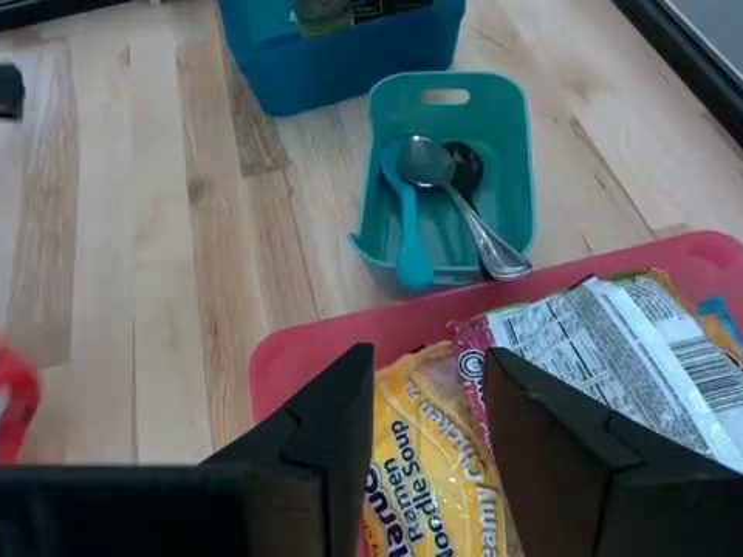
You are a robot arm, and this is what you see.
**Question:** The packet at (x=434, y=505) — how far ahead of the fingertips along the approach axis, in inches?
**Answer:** Estimated 3.2 inches.

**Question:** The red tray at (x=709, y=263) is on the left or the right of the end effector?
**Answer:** Right, no doubt.

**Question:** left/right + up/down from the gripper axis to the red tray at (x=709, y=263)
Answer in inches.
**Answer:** Move 6.2 inches right and 1.0 inches down.

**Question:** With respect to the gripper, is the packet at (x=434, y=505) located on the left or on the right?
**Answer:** I'm going with right.

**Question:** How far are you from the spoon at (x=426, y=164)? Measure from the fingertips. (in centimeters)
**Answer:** 26.9 centimeters, roughly.

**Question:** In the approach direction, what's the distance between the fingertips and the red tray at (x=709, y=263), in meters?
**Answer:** It's 0.148 meters.

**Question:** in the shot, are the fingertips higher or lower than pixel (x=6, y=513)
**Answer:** The fingertips are higher in the shot.

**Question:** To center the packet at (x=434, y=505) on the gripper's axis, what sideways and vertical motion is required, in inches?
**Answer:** Shift 0.5 inches right and 4.7 inches down.

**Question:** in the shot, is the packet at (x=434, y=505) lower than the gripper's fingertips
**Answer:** Yes.

